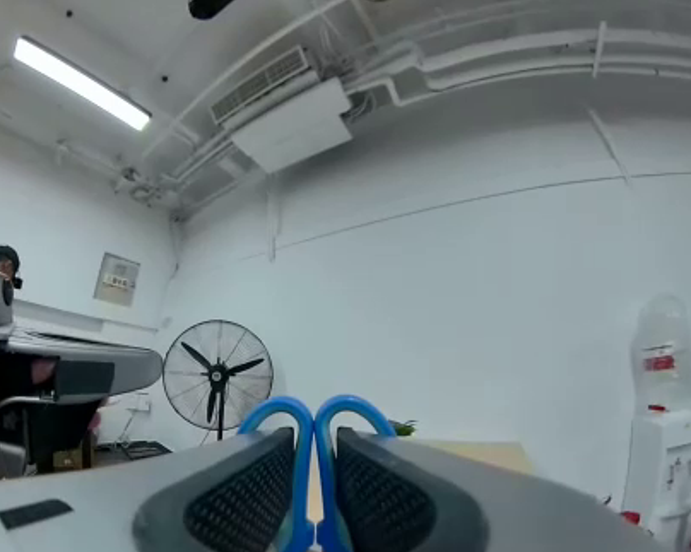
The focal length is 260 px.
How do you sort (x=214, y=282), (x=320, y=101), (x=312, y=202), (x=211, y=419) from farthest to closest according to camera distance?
(x=214, y=282) → (x=312, y=202) → (x=320, y=101) → (x=211, y=419)

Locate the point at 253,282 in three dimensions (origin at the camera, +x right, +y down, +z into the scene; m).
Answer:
(-0.751, 0.050, 2.043)

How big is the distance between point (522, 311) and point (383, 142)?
1.541m

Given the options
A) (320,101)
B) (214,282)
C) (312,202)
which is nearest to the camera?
(320,101)

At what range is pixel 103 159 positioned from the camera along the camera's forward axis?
1.826m

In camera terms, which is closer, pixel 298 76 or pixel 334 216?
pixel 298 76

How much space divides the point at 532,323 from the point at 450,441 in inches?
27.37

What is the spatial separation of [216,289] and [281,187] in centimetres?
114.3

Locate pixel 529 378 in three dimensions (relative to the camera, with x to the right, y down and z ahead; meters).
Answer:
(0.881, 0.462, 1.048)

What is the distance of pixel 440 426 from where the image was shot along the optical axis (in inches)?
45.04

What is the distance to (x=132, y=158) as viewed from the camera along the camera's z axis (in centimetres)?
199.0

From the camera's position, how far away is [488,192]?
4.730 ft

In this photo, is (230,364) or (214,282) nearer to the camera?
(230,364)

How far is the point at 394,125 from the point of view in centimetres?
194.9

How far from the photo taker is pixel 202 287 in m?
2.360

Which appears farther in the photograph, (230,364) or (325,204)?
(325,204)

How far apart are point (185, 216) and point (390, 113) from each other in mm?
2626

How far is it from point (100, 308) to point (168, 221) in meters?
1.338

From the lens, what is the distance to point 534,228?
1260mm

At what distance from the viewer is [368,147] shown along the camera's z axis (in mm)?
1987

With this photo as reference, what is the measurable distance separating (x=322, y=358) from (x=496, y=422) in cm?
103.4

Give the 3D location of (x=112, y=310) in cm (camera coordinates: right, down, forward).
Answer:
(-237.3, 30.4, 202.4)

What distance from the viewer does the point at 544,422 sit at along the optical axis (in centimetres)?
94.2
